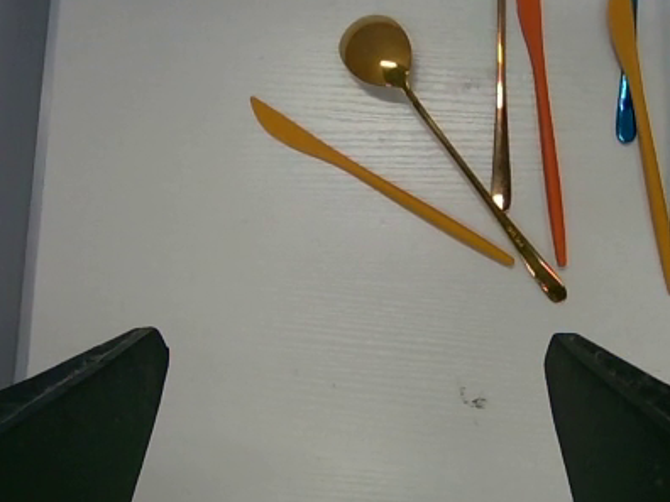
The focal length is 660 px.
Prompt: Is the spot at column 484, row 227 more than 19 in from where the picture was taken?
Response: No

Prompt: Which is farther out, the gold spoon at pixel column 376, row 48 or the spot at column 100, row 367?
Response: My answer is the gold spoon at pixel column 376, row 48.

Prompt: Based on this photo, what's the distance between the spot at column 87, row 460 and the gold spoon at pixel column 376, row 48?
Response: Approximately 32.4 cm.

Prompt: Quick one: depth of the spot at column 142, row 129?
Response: I'd say 42.8 cm.

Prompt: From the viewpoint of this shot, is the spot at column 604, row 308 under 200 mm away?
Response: No

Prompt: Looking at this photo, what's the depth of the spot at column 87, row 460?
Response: I'd say 11.4 cm.

